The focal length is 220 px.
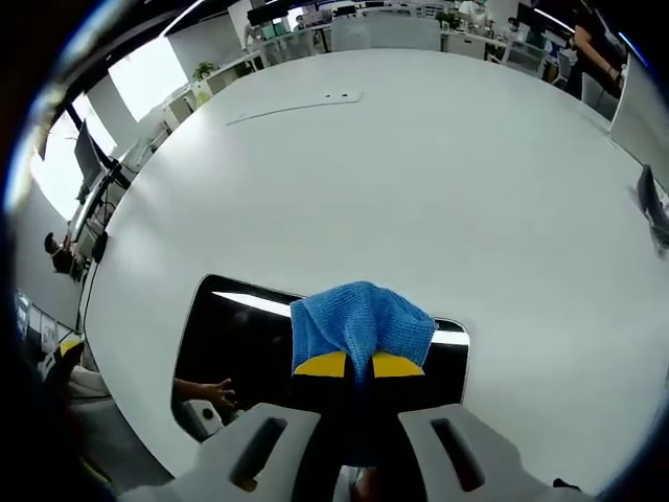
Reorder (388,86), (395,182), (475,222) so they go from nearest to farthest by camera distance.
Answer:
(475,222), (395,182), (388,86)

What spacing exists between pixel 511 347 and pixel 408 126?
26.5cm

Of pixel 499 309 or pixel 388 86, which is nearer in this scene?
pixel 499 309

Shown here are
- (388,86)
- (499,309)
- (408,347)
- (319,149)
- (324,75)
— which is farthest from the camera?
(324,75)

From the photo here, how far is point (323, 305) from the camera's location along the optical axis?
103mm

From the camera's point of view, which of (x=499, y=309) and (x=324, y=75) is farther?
(x=324, y=75)

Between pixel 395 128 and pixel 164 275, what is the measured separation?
0.338 meters

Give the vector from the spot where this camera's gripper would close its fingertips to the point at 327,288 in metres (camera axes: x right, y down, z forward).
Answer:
(-0.024, -0.032, 0.027)

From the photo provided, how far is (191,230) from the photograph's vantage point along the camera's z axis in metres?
0.220

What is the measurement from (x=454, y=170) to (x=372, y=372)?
0.645 ft

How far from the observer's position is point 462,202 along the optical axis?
17.1cm

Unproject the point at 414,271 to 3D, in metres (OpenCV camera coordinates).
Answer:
(0.049, 0.012, 0.151)

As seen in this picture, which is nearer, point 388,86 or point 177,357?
point 177,357

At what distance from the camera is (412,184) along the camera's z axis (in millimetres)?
189

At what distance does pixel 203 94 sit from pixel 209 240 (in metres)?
4.025

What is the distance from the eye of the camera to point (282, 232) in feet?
0.617

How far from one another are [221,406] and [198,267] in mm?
138

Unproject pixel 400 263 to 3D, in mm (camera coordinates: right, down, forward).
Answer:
(40, 6, 155)

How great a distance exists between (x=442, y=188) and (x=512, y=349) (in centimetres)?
14.8

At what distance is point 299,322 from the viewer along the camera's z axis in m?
0.108

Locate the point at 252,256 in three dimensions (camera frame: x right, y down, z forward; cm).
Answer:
(-8.2, 0.2, 18.1)

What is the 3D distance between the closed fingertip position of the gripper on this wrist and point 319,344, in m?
0.037

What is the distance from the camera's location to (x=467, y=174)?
0.611ft

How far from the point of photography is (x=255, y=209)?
210 millimetres

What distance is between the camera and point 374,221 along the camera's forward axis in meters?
0.177

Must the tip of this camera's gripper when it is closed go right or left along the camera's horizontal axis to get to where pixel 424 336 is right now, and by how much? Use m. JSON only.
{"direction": "right", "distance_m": 0.028}

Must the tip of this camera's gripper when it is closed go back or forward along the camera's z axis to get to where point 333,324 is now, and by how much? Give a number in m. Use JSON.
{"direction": "back", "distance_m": 0.027}
